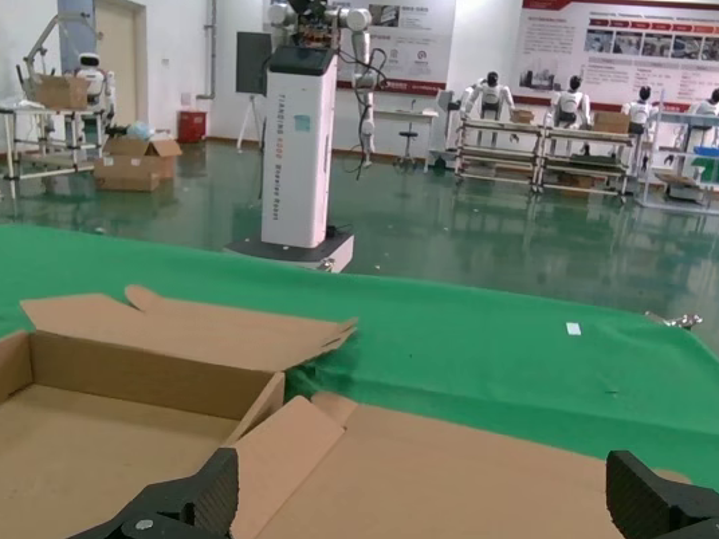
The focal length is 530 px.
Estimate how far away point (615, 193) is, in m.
5.848
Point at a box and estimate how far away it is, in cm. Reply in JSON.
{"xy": [59, 93], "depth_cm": 482.7}
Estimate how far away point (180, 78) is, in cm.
683.0
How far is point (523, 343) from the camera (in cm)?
64.4
